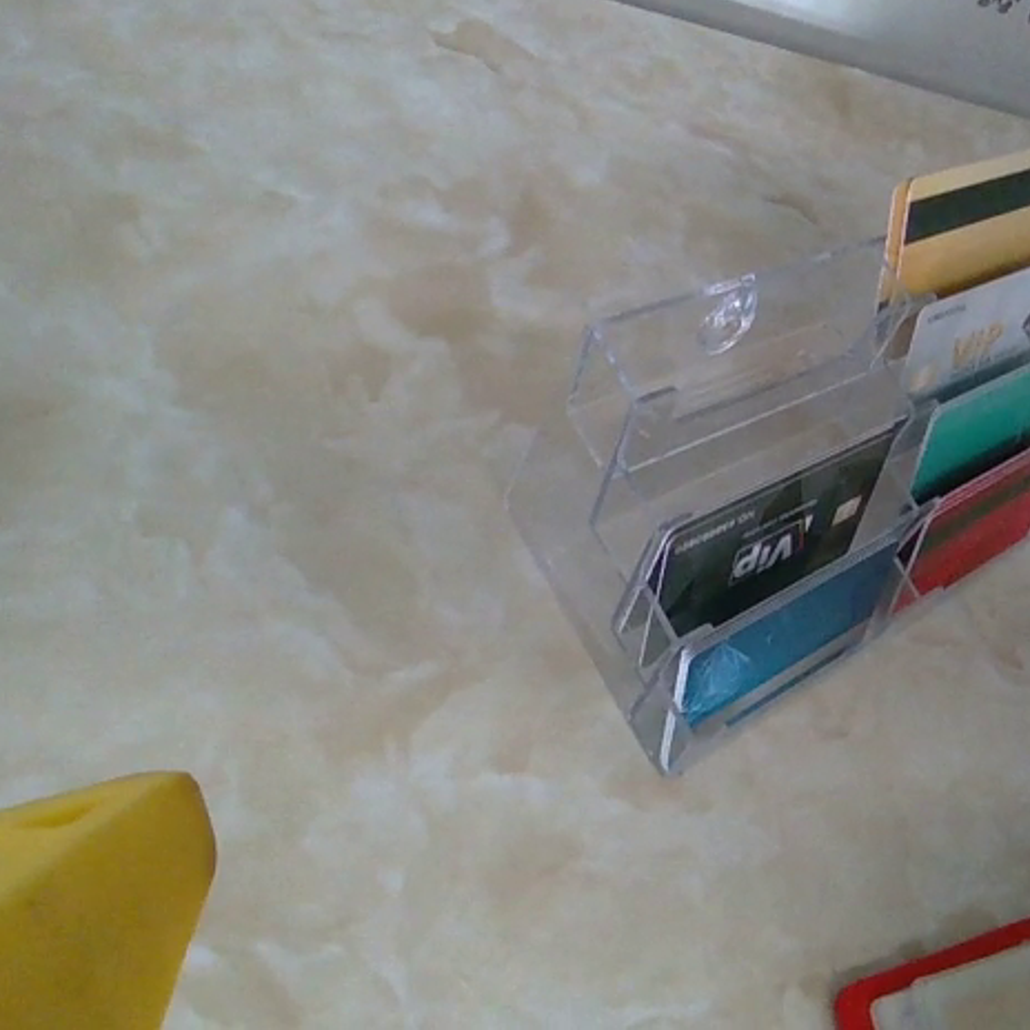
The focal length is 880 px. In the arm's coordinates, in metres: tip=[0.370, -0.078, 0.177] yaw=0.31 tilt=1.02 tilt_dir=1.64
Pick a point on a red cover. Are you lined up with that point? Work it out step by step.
Red cover: at (857, 997)
Spot straight below the gripper: (413, 923)
Gap right in the image ≈ 0.127 m
Gap up in the image ≈ -0.016 m
Image right, in the arm's axes = (cos(yaw), sin(yaw)) = (cos(0.31), sin(0.31)) = (0.952, 0.305)
Image up, in the arm's axes = (-sin(yaw), cos(yaw)) = (-0.305, 0.952)
Move = gap right * image right + gap up * image up = 0.127 * (0.952, 0.305) + (-0.016) * (-0.305, 0.952) = (0.126, 0.024) m
Target = tip + move = (0.370, -0.078) + (0.126, 0.024) = (0.496, -0.054) m
Distance to move = sqrt(0.126^2 + 0.024^2) = 0.128 m
Lined up (within 0.02 m)? 0.128 >= 0.02, so no
